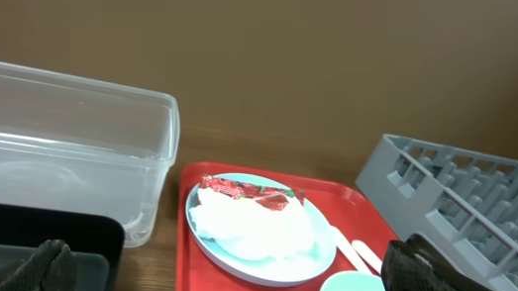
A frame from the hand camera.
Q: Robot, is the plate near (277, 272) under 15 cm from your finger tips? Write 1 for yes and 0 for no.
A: 0
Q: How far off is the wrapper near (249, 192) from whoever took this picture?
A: Approximately 41.0 cm.
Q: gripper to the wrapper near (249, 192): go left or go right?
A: Confirmed: right.
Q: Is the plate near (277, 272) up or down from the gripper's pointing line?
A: In the gripper frame, the vertical direction toward the plate near (277, 272) is down.
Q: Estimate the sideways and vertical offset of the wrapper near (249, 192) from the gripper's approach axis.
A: Move 2.5 cm to the right and 16.4 cm down.
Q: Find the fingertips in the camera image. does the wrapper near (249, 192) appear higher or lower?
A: The wrapper near (249, 192) is higher in the camera image.
